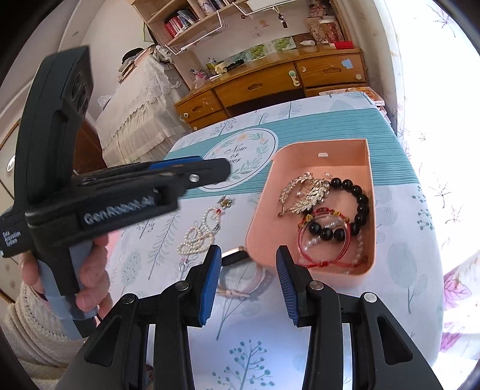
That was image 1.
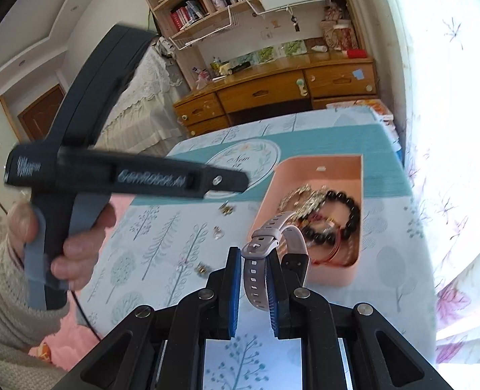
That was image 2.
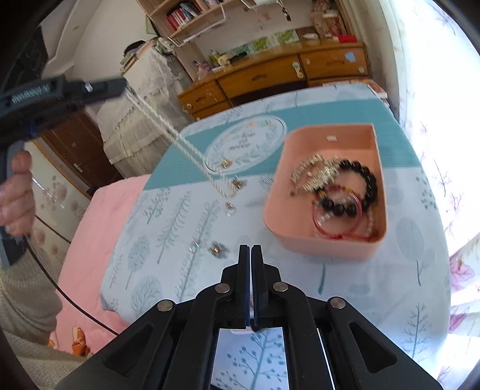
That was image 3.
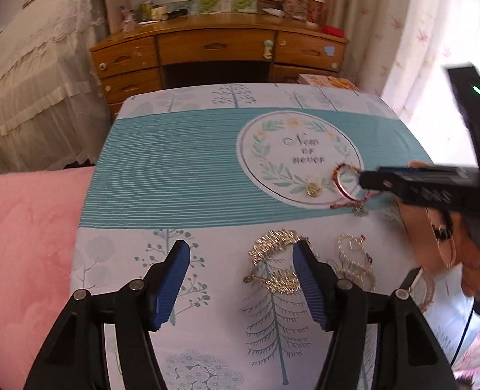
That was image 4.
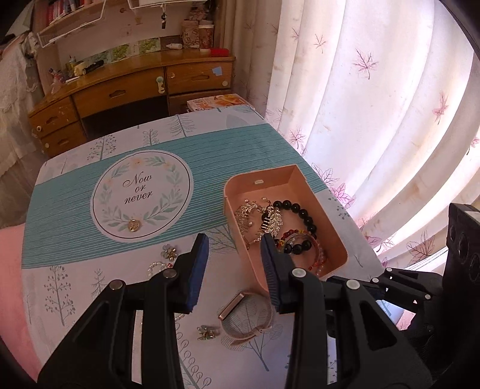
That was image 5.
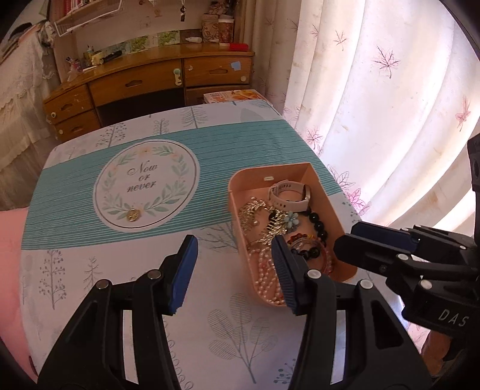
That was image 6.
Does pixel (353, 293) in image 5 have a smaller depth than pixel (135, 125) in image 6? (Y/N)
Y

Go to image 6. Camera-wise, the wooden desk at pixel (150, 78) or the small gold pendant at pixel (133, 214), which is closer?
The small gold pendant

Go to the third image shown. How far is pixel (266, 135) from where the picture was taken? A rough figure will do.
Roughly 36 cm

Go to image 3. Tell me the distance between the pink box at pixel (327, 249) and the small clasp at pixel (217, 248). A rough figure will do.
Roughly 14 cm

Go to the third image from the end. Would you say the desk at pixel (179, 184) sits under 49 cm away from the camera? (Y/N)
Y

